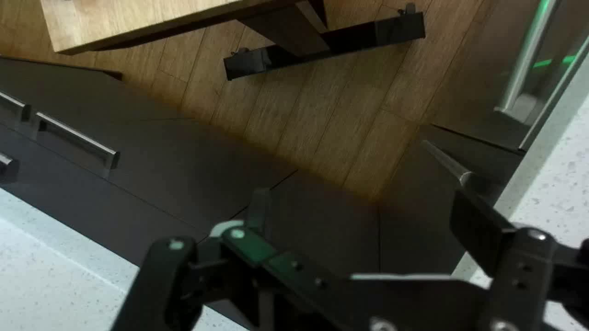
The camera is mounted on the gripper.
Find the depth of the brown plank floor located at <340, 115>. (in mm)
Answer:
1135
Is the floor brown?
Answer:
Yes, the floor is brown with a wood-plank look.
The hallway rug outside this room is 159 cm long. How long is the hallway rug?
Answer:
The hallway rug is 159 cm long.
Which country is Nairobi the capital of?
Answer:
Kenya
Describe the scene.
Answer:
The camera looks down past black gripper parts at a room with dark cabinet fronts and metal handles. Pale speckled countertops sit along the lower left and right, with a brown plank floor between them. Part of a wooden tabletop with a dark base shows at the top.
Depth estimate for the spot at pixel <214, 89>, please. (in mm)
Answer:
1231
